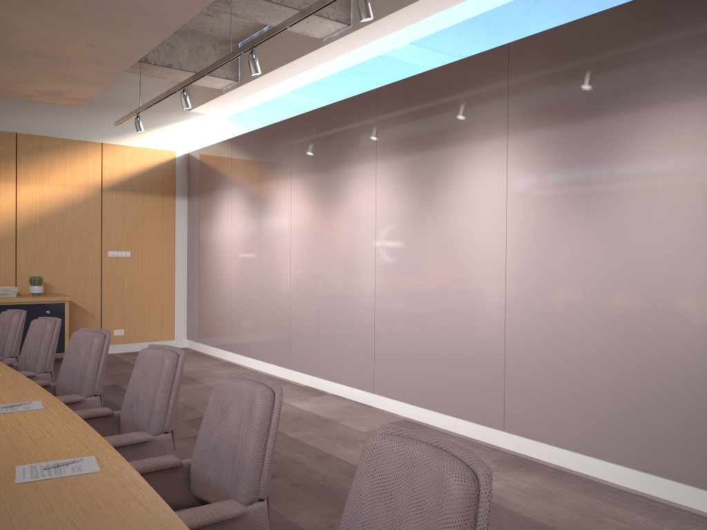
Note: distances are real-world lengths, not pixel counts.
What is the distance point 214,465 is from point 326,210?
437cm

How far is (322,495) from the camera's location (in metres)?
3.66

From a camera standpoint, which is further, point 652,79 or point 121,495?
point 652,79

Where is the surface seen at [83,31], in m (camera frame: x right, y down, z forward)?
(-2.01, -1.75, 4.57)

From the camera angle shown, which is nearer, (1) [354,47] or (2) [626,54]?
(2) [626,54]

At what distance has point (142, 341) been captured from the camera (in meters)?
9.15

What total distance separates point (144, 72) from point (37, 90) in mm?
1782

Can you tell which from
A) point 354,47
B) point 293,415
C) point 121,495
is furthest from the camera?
point 354,47

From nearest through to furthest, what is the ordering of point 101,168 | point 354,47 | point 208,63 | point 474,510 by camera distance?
point 474,510 < point 354,47 < point 208,63 < point 101,168

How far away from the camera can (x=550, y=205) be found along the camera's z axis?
14.0 feet

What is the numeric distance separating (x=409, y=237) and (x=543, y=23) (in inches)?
79.5

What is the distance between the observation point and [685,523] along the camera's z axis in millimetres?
3315

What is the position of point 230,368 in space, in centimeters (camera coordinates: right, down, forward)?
(-157, 132, 782)

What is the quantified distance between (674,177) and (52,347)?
4221 mm

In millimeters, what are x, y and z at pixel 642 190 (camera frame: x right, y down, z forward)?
(1771, -459, 3754)

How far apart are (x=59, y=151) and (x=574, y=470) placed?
7.61 meters

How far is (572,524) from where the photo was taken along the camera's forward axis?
329cm

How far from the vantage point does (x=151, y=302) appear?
363 inches

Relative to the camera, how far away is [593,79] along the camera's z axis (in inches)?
158

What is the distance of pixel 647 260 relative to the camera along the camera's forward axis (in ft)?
12.2

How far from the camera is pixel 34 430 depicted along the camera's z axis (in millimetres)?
2339

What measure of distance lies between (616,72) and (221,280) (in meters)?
6.03
